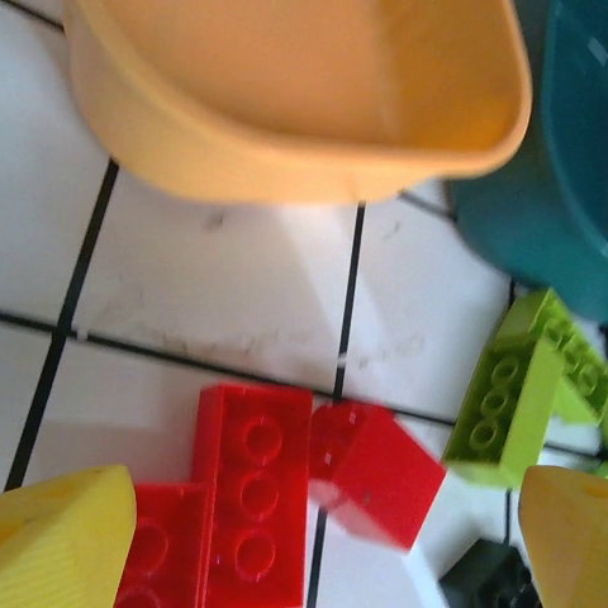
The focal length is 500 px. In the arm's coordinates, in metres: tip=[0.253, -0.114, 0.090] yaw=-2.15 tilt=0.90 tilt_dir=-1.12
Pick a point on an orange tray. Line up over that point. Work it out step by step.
Orange tray: at (226, 100)
Going straight down, the gripper lands at: (210, 475)
Offset right in the picture ~ 0.004 m
Offset up in the picture ~ 0.136 m
Picture right, in the arm's axes = (cos(yaw), sin(yaw)) = (cos(-2.15), sin(-2.15)) = (-0.547, -0.837)
Picture up, in the arm's axes = (-sin(yaw), cos(yaw)) = (0.837, -0.547)
Move = offset right * picture right + offset up * picture up = 0.004 * (-0.547, -0.837) + 0.136 * (0.837, -0.547) = (0.112, -0.078) m
Target = tip + move = (0.253, -0.114) + (0.112, -0.078) = (0.365, -0.192) m
Length of the move = sqrt(0.112**2 + (-0.078)**2) = 0.136 m
Already lined up (within 0.02 m)? 0.136 >= 0.02, so no
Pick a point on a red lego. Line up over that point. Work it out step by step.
Red lego: at (375, 480)
Going straight down, the gripper lands at: (210, 475)
Offset right in the picture ~ 0.051 m
Offset up in the picture ~ -0.003 m
Picture right, in the arm's axes = (cos(yaw), sin(yaw)) = (cos(-2.15), sin(-2.15)) = (-0.547, -0.837)
Picture up, in the arm's axes = (-sin(yaw), cos(yaw)) = (0.837, -0.547)
Move = offset right * picture right + offset up * picture up = 0.051 * (-0.547, -0.837) + (-0.003) * (0.837, -0.547) = (-0.030, -0.041) m
Target = tip + move = (0.253, -0.114) + (-0.030, -0.041) = (0.223, -0.155) m
Length of the move = sqrt((-0.030)**2 + (-0.041)**2) = 0.051 m
Already lined up (within 0.02 m)? 0.051 >= 0.02, so no
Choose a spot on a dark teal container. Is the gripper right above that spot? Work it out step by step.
Dark teal container: at (606, 209)
Going straight down, the gripper lands at: (210, 475)
Offset right in the picture ~ 0.262 m
Offset up in the picture ~ 0.156 m
Picture right, in the arm's axes = (cos(yaw), sin(yaw)) = (cos(-2.15), sin(-2.15)) = (-0.547, -0.837)
Picture up, in the arm's axes = (-sin(yaw), cos(yaw)) = (0.837, -0.547)
Move = offset right * picture right + offset up * picture up = 0.262 * (-0.547, -0.837) + 0.156 * (0.837, -0.547) = (-0.013, -0.305) m
Target = tip + move = (0.253, -0.114) + (-0.013, -0.305) = (0.240, -0.419) m
Length of the move = sqrt((-0.013)**2 + (-0.305)**2) = 0.305 m
Lined up (within 0.02 m)? 0.305 >= 0.02, so no
